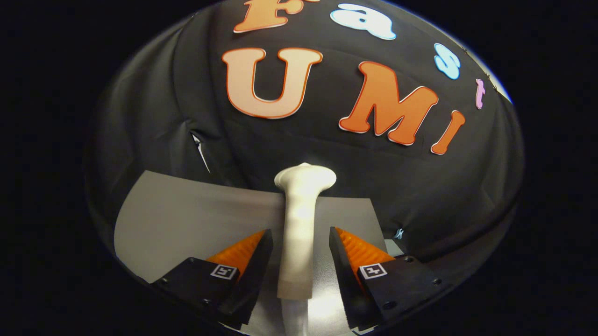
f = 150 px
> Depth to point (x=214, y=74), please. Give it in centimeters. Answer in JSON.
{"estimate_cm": 37.2}
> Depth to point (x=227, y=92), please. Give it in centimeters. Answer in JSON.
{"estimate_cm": 43.1}
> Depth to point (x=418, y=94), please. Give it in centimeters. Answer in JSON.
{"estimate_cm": 34.3}
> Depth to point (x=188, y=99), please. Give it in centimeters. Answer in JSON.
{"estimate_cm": 42.5}
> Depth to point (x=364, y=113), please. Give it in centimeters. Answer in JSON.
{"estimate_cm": 44.2}
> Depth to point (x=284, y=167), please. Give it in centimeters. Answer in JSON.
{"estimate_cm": 63.6}
